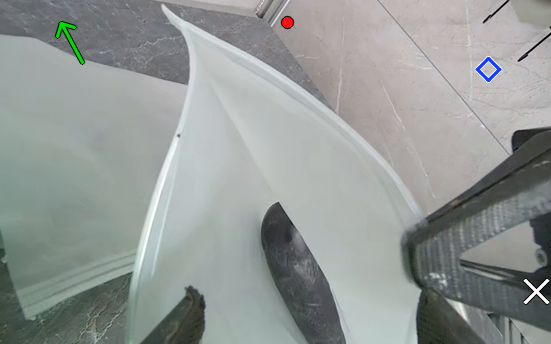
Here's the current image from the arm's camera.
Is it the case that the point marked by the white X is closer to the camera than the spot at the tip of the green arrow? Yes
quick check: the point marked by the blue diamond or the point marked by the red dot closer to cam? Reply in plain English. The point marked by the blue diamond is closest.
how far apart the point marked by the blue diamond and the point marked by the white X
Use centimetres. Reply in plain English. roughly 50.3 cm
